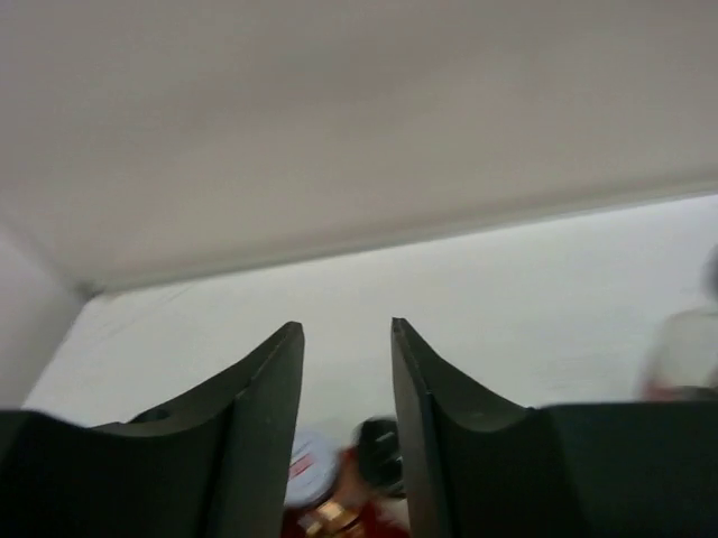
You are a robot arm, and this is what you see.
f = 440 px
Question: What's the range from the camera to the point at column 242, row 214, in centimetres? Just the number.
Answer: 67.6

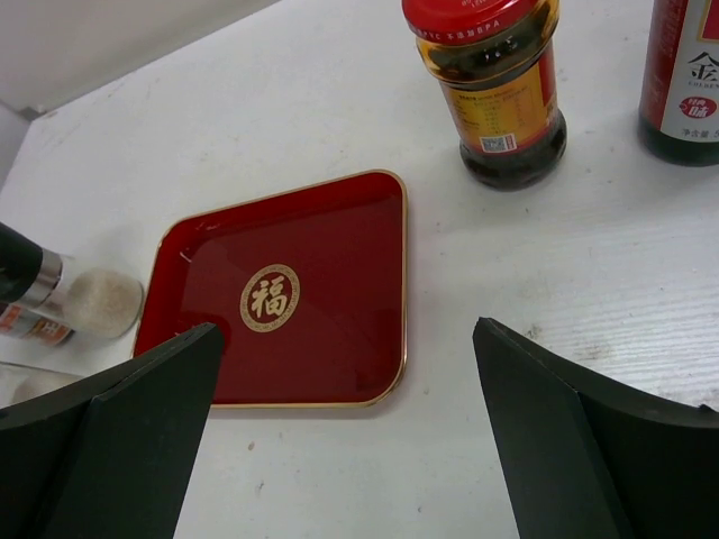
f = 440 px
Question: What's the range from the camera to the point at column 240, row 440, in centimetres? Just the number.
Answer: 30.6

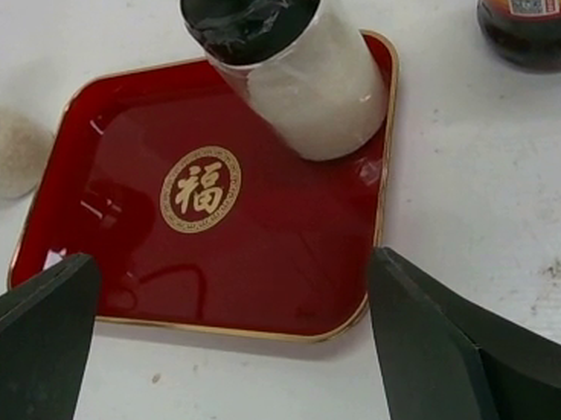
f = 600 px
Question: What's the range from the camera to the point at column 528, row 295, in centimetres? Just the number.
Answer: 25.1

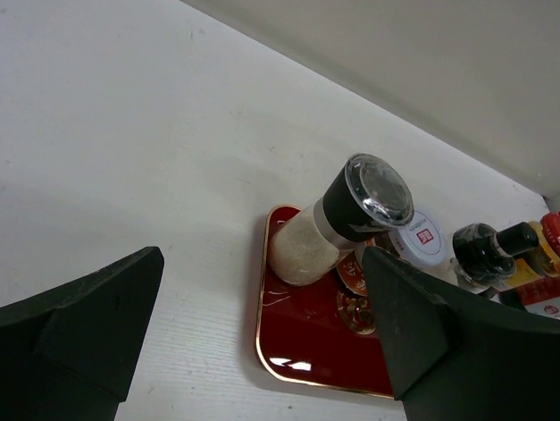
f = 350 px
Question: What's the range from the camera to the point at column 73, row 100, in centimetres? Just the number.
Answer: 32.0

